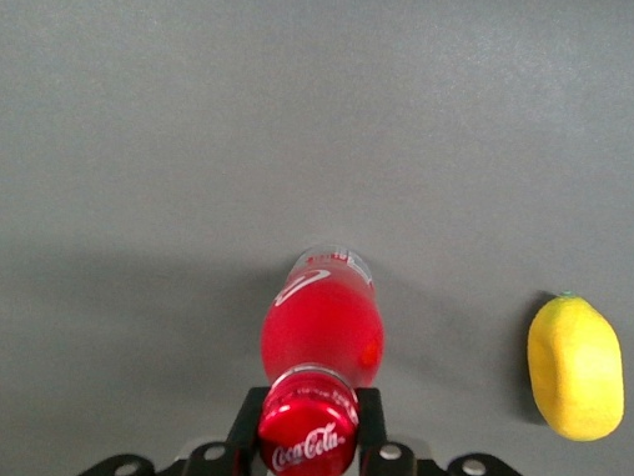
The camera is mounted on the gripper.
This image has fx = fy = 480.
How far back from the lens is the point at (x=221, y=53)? 0.288 m
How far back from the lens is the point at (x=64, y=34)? 0.292 m
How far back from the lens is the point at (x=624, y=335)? 0.295 m
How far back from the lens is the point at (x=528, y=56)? 0.278 m
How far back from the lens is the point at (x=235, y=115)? 0.292 m
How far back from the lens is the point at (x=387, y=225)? 0.295 m
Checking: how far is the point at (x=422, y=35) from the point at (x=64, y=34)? 0.212 m
